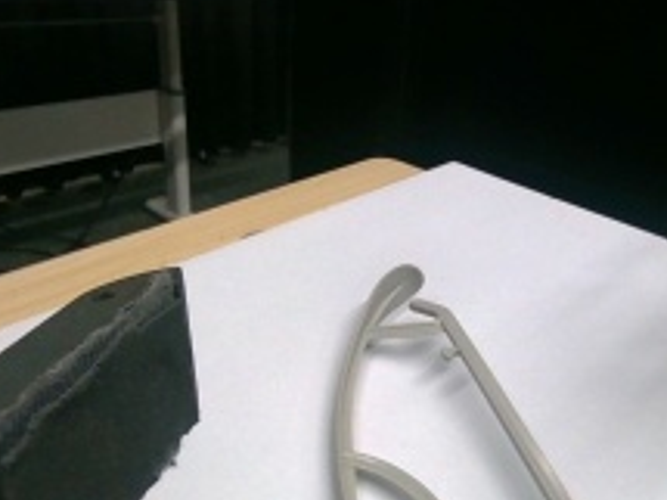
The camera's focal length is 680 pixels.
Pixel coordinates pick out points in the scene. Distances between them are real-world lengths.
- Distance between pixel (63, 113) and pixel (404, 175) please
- 1.40 m
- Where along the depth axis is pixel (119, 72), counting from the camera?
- 2.34 m
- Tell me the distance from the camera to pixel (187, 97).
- 2.59 m
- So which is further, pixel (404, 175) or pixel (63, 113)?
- pixel (63, 113)
